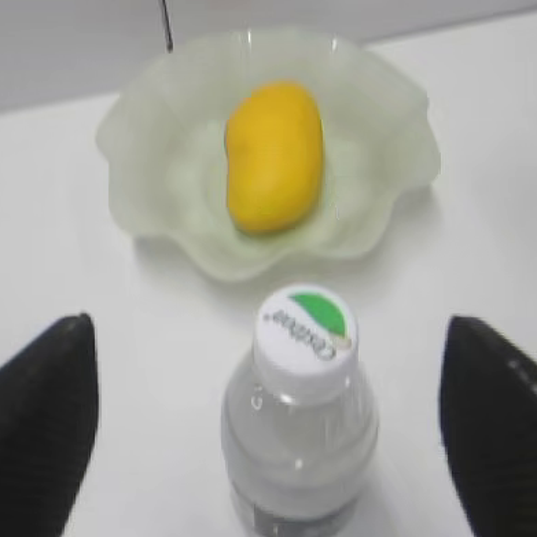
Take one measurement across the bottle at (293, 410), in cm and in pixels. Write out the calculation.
Physical span ~ 5.4 cm
Edge pixels: (221, 410), (376, 410)
Apparent span = 376 - 221 = 155 px
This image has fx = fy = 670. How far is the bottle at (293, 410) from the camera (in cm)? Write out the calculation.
Depth = focal length * physical span / apparent span = 670 * 5.4 / 155 = 23.3 cm
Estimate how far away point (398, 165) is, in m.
0.420
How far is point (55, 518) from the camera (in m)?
0.100
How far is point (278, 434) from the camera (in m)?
0.218
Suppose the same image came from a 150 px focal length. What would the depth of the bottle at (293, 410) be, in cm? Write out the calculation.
Depth = focal length * physical span / apparent span = 150 * 5.4 / 155 = 5.2 cm
